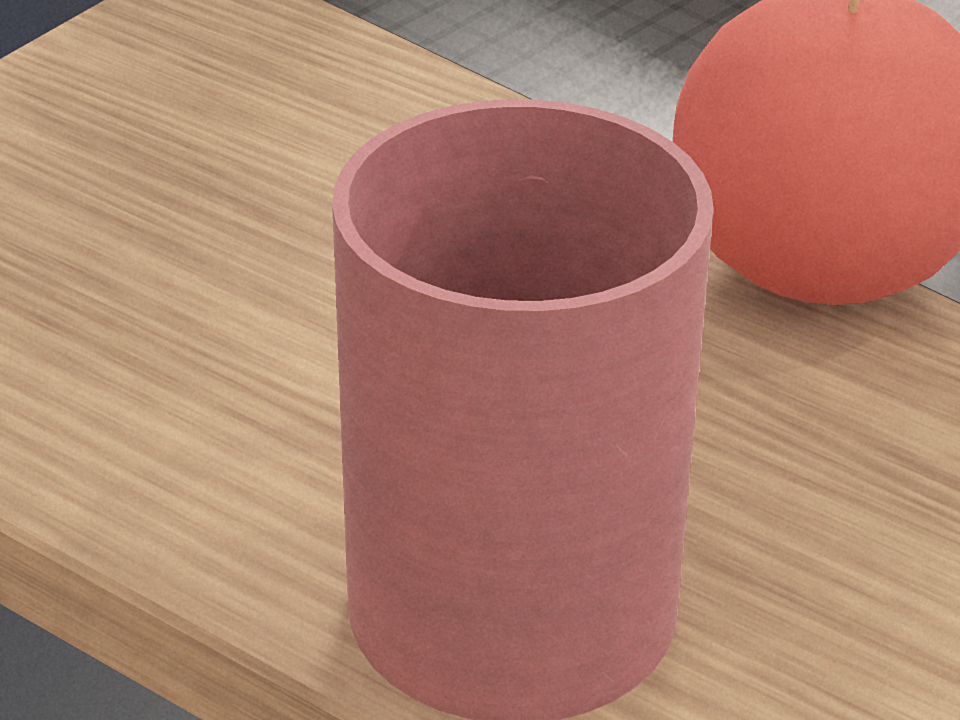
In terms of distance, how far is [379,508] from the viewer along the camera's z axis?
441mm

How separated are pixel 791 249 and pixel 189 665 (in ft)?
0.582

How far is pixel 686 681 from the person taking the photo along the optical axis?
47.0cm

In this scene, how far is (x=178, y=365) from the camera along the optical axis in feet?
1.822

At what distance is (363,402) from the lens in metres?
0.429

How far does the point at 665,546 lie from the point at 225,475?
121 mm

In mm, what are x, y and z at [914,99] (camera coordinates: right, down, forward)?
(104, -62, 529)

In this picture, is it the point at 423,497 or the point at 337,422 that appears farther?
the point at 337,422

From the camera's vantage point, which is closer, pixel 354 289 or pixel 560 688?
pixel 354 289

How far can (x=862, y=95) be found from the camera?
1.727ft

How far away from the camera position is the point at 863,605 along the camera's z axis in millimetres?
489

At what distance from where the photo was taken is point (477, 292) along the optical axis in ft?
1.566

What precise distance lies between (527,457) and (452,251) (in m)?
0.069

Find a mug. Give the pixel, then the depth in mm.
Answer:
(518,405), 408 mm

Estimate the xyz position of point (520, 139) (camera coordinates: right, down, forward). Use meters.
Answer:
(0.008, -0.045, 0.455)

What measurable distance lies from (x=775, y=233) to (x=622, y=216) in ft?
0.305

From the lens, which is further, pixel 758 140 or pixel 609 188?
pixel 758 140

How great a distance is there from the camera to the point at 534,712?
1.504 feet
